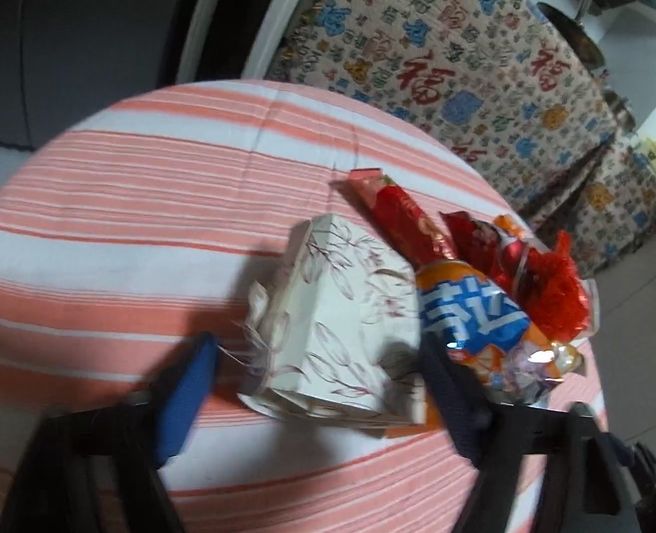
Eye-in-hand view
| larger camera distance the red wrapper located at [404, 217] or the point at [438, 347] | The red wrapper located at [404, 217]. |
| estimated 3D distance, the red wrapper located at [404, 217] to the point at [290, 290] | 11.7 centimetres. |
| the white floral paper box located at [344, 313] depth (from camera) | 10.6 centimetres. |
